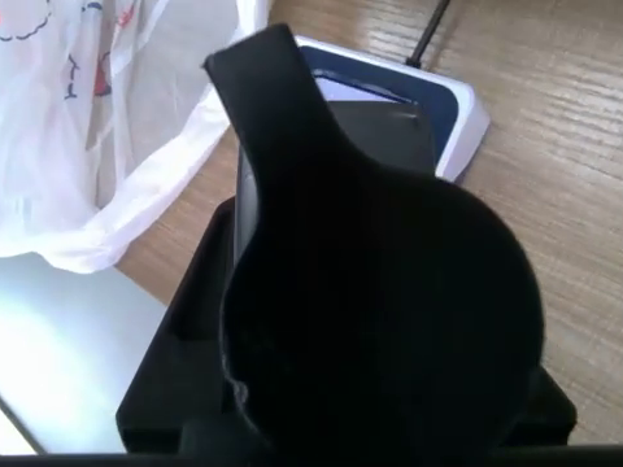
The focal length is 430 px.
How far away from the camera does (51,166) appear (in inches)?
12.61

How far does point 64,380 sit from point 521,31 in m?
1.799

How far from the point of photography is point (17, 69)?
290 millimetres

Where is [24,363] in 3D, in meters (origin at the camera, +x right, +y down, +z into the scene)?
(-1.163, 0.530, 1.627)

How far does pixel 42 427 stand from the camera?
1582 millimetres

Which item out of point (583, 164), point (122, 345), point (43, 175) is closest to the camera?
point (583, 164)

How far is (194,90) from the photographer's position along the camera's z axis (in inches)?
11.48

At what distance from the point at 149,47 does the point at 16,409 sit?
1926 mm

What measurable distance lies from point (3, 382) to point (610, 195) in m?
2.156

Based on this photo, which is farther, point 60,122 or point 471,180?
point 60,122

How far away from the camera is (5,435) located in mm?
1667

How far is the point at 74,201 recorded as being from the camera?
1.097 ft

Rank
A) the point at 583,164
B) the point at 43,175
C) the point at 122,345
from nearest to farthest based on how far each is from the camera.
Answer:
the point at 583,164 → the point at 43,175 → the point at 122,345

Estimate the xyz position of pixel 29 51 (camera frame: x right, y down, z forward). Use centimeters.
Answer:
(-20.7, -13.5, 29.4)

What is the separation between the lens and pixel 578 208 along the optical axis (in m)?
0.209

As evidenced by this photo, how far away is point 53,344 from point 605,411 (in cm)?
178.3

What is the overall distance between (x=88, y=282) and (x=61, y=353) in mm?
324

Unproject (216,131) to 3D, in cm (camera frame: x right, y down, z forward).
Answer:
(-5.4, -5.8, 23.9)

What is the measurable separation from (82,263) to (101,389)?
1.380 metres

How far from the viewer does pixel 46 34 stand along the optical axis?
0.985 ft

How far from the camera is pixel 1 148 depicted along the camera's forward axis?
289mm

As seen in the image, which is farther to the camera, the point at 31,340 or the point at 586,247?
the point at 31,340
